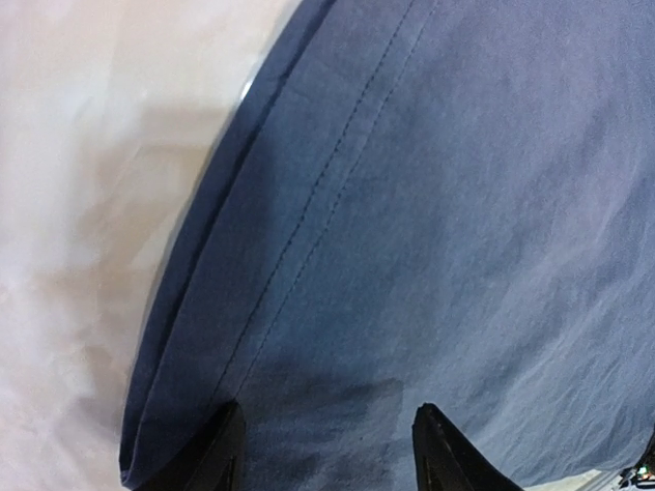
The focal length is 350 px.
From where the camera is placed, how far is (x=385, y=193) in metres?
0.093

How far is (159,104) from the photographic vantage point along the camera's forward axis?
0.218 ft

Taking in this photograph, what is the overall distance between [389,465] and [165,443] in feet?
0.275

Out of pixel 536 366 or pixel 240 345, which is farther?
pixel 536 366

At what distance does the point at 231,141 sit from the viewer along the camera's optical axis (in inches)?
2.90

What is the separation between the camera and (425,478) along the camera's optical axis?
0.263 feet

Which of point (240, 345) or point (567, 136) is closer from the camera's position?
point (240, 345)

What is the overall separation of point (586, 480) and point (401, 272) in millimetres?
371

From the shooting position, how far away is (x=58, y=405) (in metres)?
0.078

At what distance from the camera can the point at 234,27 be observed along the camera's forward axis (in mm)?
66

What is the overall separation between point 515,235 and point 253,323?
0.093 metres

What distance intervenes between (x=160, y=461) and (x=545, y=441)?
20.4 cm

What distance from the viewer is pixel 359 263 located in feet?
0.310

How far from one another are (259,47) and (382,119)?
0.121ft

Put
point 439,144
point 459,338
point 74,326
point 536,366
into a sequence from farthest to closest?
1. point 536,366
2. point 459,338
3. point 439,144
4. point 74,326

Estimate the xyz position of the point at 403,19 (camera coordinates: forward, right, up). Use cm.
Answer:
(8.1, 2.1, 6.1)

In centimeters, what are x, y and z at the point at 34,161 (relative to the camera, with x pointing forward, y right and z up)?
(6.1, -6.8, 1.9)

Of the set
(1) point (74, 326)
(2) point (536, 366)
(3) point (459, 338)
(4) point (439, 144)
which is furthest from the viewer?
(2) point (536, 366)

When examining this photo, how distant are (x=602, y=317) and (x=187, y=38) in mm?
222

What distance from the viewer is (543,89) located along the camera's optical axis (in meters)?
0.103

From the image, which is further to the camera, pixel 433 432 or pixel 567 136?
pixel 567 136

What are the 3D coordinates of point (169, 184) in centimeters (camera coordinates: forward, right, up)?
(7.2, -3.5, 1.3)

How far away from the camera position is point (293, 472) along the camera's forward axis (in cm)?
10.5
